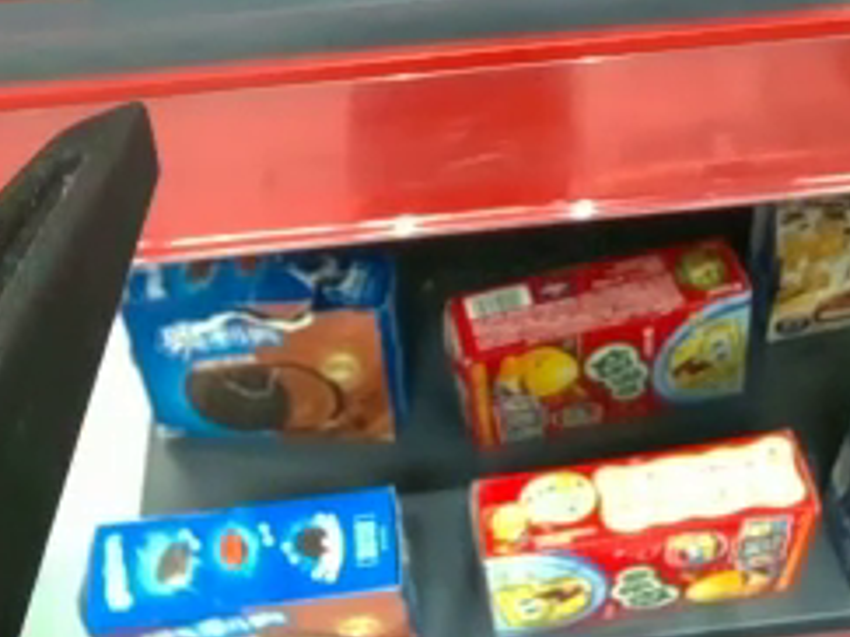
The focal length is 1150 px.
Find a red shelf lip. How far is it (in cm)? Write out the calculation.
Position in the image: (788, 99)
Edge pixels: (549, 41), (566, 218)
Span in pixels = √((566 - 549)² + (218 - 41)²) = 178 px
Physical span ≈ 3.8 cm
Distance from the camera = focal length × physical span / span in pixels = 1150 × 3.8 / 178 = 24.6 cm
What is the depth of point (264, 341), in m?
0.579
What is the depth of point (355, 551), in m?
0.495
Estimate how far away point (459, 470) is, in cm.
61.6
